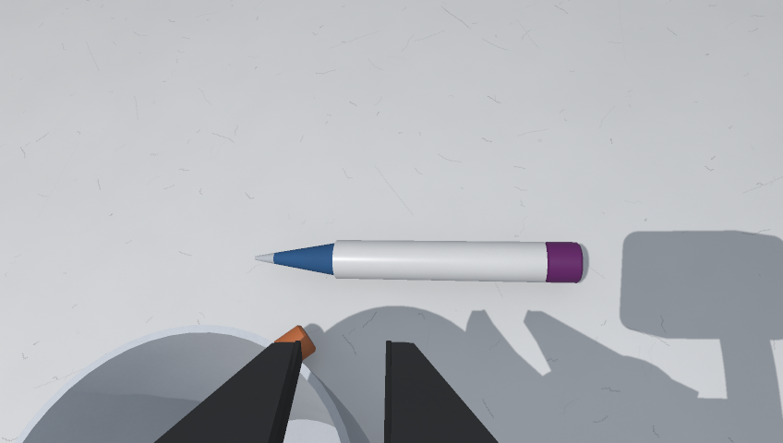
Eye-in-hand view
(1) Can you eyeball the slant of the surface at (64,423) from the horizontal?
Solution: 90°.
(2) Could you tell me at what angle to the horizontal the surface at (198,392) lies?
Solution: 87°.
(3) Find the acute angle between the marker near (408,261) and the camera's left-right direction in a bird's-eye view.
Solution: 4°.
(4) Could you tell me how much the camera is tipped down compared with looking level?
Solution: 60°.
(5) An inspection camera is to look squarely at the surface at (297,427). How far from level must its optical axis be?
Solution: 90°.
